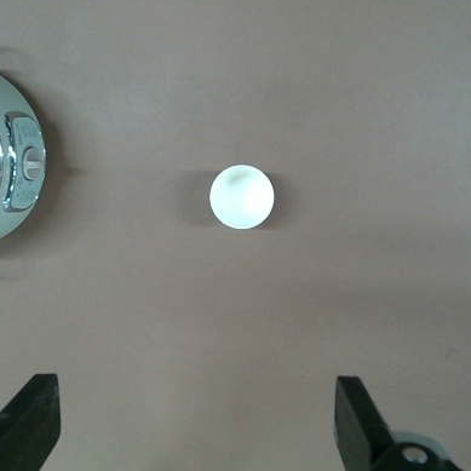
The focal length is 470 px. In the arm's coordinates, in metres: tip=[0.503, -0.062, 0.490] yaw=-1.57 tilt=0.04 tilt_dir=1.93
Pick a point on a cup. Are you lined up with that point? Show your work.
Cup: pixel (242, 189)
Going straight down, the gripper lands at: (233, 232)
Gap right in the picture ≈ 0.014 m
Gap up in the picture ≈ 0.062 m
Picture right, in the arm's axes = (cos(yaw), sin(yaw)) = (cos(-1.57), sin(-1.57)) = (0.001, -1.000)
Picture up, in the arm's axes = (-sin(yaw), cos(yaw)) = (1.000, 0.001)
Move = gap right × picture right + gap up × picture up = 0.014 × (0.001, -1.000) + 0.062 × (1.000, 0.001) = (0.062, -0.014) m
Target = tip + move = (0.503, -0.062) + (0.062, -0.014) = (0.565, -0.076) m
Length of the move = √(0.062² + (-0.014)²) = 0.064 m
Lined up (within 0.02 m)? 0.064 ≥ 0.02, so no
